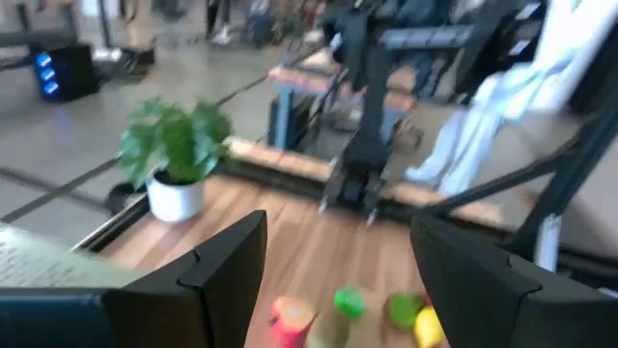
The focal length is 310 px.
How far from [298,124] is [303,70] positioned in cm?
51.9

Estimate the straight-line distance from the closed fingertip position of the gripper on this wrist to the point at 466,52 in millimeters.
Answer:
202

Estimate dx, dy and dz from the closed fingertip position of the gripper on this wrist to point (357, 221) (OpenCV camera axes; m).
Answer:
(0.091, 0.078, 0.566)

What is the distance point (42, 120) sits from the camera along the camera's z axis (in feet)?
9.597

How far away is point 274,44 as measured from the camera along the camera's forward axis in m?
6.064

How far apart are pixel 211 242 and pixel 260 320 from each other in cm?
41.2

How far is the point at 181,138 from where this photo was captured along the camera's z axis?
0.462 m

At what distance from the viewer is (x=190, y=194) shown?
1.853 feet

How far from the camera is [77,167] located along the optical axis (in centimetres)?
236.1

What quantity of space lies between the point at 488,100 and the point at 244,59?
4.602 m

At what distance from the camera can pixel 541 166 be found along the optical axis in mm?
543

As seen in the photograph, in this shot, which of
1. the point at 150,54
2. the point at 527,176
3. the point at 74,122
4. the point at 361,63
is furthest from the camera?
the point at 150,54

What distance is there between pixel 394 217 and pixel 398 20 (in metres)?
0.469

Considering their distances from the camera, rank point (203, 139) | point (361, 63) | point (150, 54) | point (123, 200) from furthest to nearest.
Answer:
1. point (150, 54)
2. point (123, 200)
3. point (203, 139)
4. point (361, 63)

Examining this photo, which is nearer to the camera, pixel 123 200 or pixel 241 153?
pixel 123 200

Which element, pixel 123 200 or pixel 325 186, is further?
pixel 325 186

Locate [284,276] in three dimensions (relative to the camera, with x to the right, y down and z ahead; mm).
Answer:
(-44, 166, 518)

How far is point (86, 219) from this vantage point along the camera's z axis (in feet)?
6.267

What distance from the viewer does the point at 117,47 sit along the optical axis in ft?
14.834

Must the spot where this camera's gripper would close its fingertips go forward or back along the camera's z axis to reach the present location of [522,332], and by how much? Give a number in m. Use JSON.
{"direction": "back", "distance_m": 0.052}

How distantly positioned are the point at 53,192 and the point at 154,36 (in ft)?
14.000

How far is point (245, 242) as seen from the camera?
0.081 m

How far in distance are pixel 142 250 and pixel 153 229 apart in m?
0.054

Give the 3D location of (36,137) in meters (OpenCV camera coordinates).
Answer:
(-2.361, -0.335, 2.653)

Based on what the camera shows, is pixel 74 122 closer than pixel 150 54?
Yes

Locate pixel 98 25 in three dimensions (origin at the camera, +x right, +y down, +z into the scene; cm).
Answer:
(-309.6, -220.6, 450.9)

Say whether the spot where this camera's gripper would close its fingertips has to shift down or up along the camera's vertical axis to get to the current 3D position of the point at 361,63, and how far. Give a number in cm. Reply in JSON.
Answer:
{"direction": "up", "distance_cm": 12.4}
